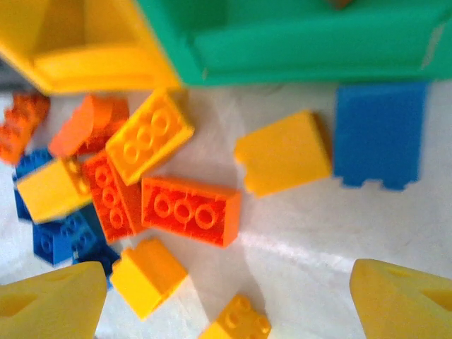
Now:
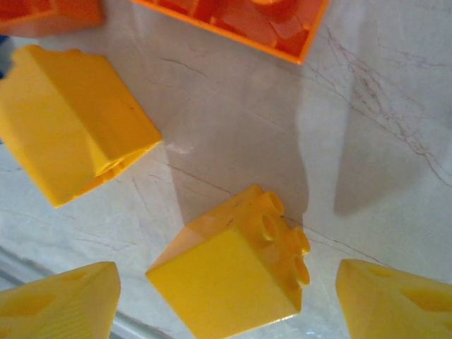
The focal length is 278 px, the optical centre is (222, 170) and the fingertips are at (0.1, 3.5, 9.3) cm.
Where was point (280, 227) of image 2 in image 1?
[246, 317]
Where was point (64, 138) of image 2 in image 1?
[142, 287]
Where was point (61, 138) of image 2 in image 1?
[141, 287]
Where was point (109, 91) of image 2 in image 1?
[160, 257]
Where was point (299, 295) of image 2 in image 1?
out of view
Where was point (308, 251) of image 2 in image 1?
[266, 329]
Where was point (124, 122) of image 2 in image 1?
[167, 272]
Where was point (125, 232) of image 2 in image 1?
[179, 329]
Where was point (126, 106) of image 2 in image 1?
[169, 262]
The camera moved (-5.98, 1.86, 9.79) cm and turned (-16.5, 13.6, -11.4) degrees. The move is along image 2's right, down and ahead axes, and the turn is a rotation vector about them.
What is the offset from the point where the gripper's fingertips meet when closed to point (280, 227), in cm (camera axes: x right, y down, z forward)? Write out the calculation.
Match in image 1: (246, 317)
Lens distortion: small
With the camera's turn undone = (246, 317) rotated by (16.5, -13.6, 11.4) degrees = (161, 223)
Shift in x = 161 - 280 = -119 px
Pixels from centre = 161 - 222 = -61 px
Depth = (focal length · move right - pixels from centre · move ahead) / shift = (278 · (-5.98) - (-61) · 9.79) / (-119) = (-1662.44 - (-597.19)) / (-119) = -1065.25 / (-119) = 9.0 cm
Right of the camera = (x - centre x) · depth / focal length = (280 - 222) · 9.0 / 278 = 1.9 cm
Down from the camera = (y - centre y) · depth / focal length = (227 - 170) · 9.0 / 278 = 1.8 cm
Offset = (right, down, depth) - fingertips = (1.9, 1.8, 9.0) - (0.1, 3.5, 9.3) = (1.8, -1.7, -0.3) cm
Would closing now pinch that exact spot? maybe
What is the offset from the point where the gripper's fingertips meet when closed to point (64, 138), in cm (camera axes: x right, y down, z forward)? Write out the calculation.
Match in image 1: (142, 287)
Lens distortion: small
With the camera's turn undone = (142, 287) rotated by (16.5, -13.6, 11.4) degrees = (57, 184)
Shift in y = 184 - 138 = 46 px
Pixels from centre = 184 - 170 = 14 px
Depth = (focal length · move down - pixels from centre · move ahead) / shift = (278 · 1.86 - 14 · 9.79) / 46 = (517.08 - 137.06) / 46 = 380.02 / 46 = 8.3 cm
Right of the camera = (x - centre x) · depth / focal length = (64 - 222) · 8.3 / 278 = -4.7 cm
Down from the camera = (y - centre y) · depth / focal length = (138 - 170) · 8.3 / 278 = -1.0 cm
Offset = (right, down, depth) - fingertips = (-4.7, -1.0, 8.3) - (0.1, 3.5, 9.3) = (-4.8, -4.5, -1.0) cm
Would closing now pinch that exact spot? no
